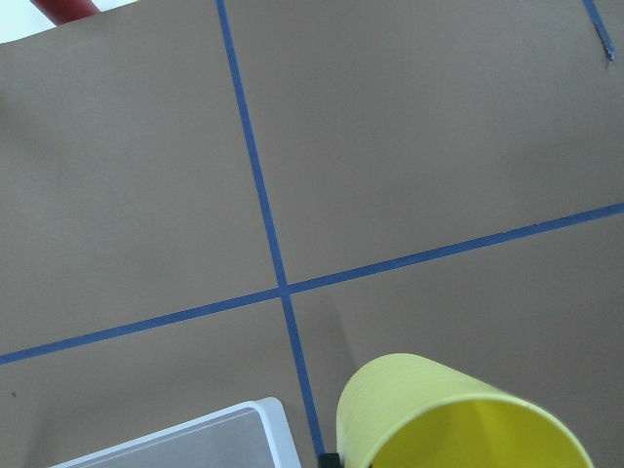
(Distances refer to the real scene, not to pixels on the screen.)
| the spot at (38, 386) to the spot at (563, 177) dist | 59.5 cm |
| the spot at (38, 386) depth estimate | 49.0 cm |
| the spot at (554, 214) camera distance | 45.3 cm |
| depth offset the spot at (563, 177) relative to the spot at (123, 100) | -8.7 cm |
